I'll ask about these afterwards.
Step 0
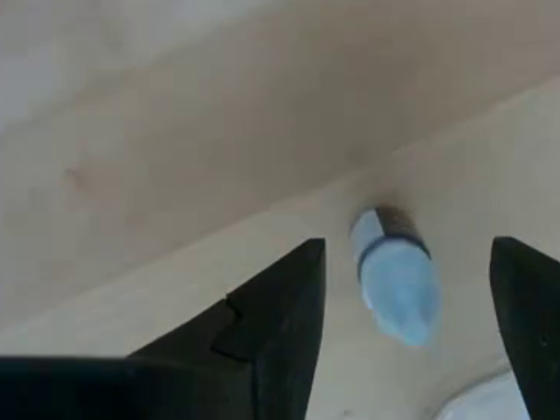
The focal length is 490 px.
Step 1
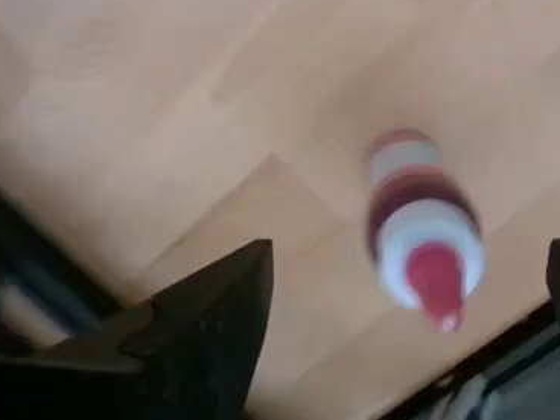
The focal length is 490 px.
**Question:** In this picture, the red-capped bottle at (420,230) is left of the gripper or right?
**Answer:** Right

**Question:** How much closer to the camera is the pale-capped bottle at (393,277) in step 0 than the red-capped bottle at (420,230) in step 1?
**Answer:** 23mm

